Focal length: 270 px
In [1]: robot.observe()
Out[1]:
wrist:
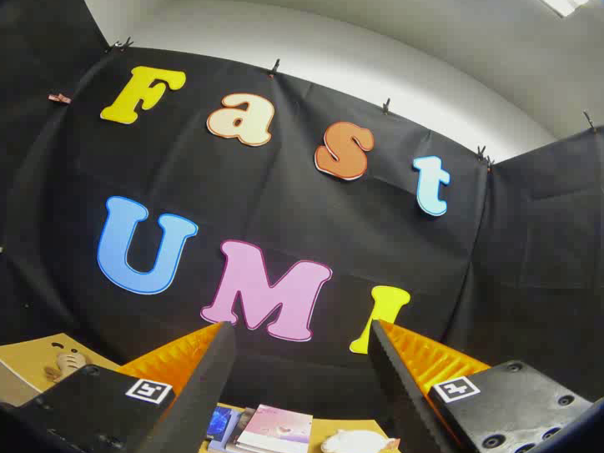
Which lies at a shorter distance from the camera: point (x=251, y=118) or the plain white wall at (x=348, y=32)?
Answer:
point (x=251, y=118)
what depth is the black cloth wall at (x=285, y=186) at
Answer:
85.0 cm
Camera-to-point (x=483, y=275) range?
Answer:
82.4 cm
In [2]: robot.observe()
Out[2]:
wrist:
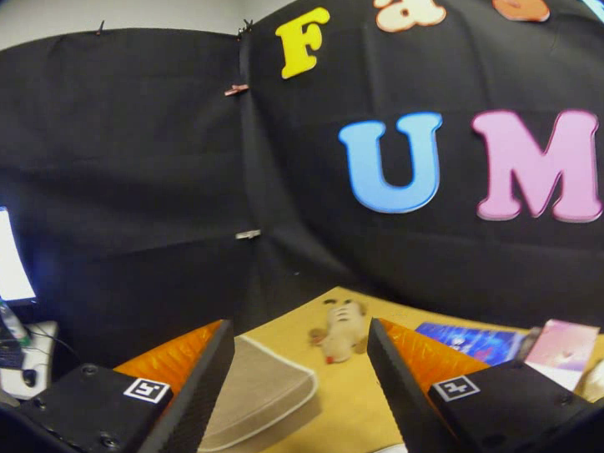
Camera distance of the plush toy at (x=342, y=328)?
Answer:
61.8 cm
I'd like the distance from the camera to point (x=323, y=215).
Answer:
101.0 cm
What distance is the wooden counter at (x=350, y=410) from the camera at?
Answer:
40.8 cm
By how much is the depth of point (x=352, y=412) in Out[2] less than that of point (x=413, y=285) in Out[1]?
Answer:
44.2 cm
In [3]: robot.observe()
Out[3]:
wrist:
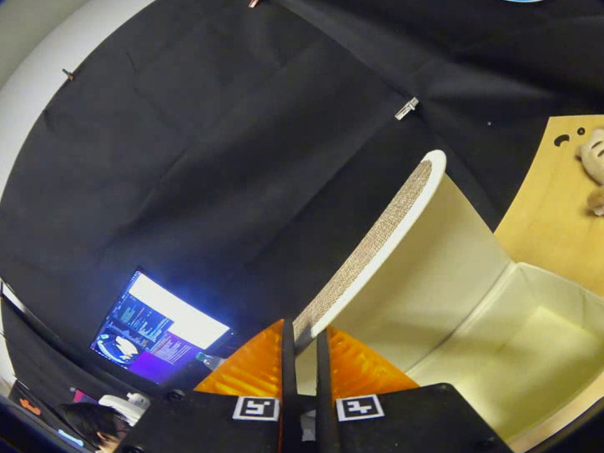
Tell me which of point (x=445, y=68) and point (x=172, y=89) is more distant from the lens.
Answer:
point (x=172, y=89)
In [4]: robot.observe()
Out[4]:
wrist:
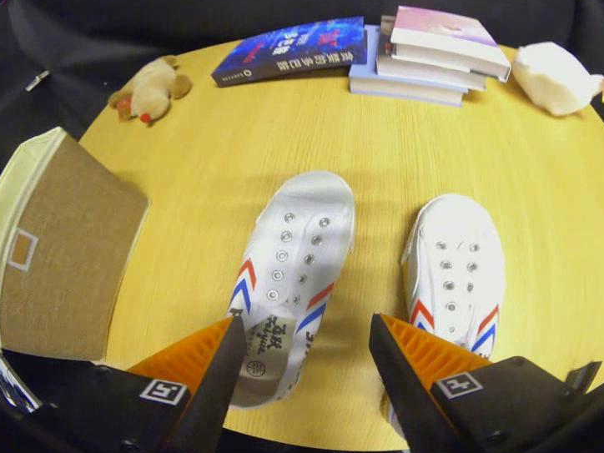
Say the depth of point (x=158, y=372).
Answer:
8.2 cm
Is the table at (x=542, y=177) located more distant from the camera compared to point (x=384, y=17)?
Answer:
no
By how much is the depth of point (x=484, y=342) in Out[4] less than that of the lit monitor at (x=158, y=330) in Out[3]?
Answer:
54.0 cm
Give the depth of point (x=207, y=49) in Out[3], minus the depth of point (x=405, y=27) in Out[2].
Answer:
13.4 cm
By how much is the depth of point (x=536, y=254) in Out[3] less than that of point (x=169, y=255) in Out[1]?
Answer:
41.9 cm
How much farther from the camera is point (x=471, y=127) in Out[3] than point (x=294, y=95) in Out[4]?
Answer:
34.0 cm
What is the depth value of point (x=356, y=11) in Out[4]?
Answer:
42.2 cm
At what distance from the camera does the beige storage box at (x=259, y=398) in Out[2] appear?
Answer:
31.5 cm
